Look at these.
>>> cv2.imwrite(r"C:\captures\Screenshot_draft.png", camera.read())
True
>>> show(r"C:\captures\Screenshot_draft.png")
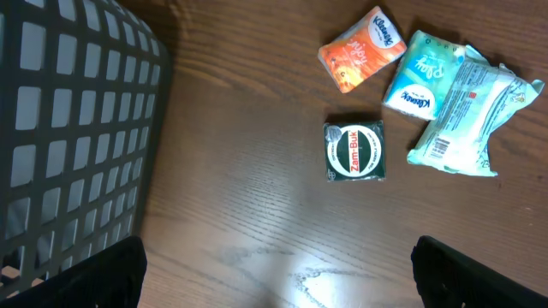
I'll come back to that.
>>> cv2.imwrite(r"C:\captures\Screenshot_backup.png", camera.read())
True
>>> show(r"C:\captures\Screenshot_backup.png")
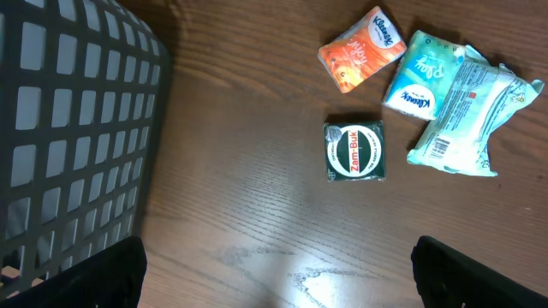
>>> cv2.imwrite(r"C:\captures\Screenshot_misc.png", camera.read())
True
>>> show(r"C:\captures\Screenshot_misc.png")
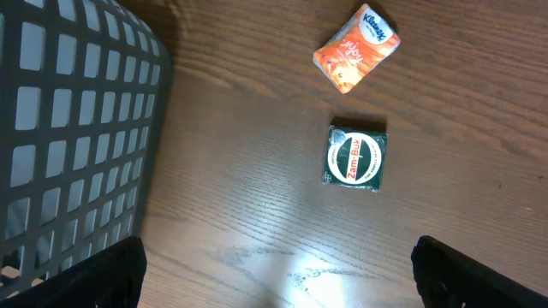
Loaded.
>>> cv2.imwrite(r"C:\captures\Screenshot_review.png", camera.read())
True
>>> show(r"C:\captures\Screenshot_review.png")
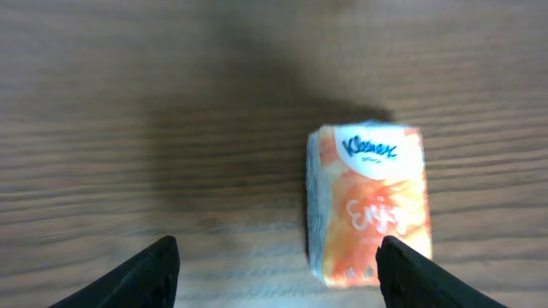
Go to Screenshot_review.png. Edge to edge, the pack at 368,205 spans 5.7 cm.
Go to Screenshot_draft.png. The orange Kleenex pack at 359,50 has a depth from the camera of 26.9 cm.
